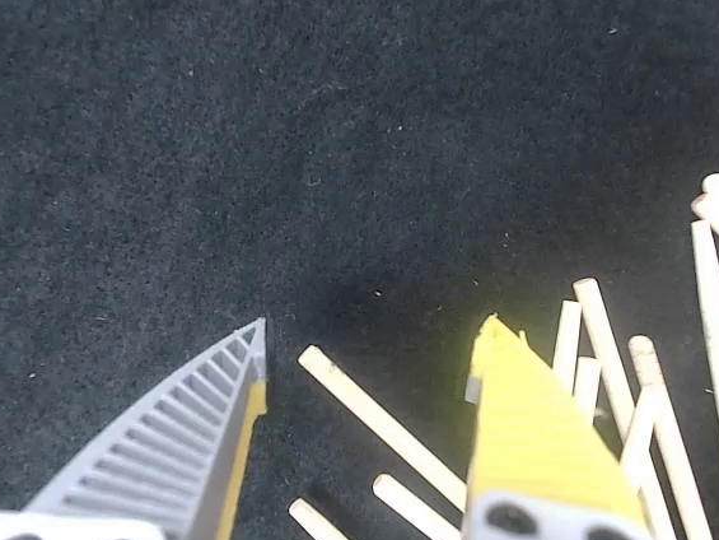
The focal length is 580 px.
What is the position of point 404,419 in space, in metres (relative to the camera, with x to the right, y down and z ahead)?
(0.011, 0.038, 0.149)

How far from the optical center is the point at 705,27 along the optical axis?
0.478 feet

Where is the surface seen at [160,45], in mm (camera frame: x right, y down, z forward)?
(-47, -53, 134)

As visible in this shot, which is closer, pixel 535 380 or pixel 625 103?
pixel 535 380

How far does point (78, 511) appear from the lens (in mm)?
77

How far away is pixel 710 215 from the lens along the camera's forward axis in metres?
0.150

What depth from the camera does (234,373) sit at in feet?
0.373

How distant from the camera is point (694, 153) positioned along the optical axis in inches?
5.85

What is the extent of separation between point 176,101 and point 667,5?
0.122 m

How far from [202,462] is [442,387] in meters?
0.075

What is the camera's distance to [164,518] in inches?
3.08

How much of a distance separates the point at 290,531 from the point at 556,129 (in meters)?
0.121

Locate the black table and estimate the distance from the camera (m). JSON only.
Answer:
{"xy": [321, 84], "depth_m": 0.139}

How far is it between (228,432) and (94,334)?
0.199 feet

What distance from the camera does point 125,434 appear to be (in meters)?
0.093

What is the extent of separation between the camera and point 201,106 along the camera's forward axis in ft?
0.448

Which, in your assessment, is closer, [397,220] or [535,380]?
[535,380]

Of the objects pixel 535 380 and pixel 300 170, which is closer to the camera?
pixel 535 380
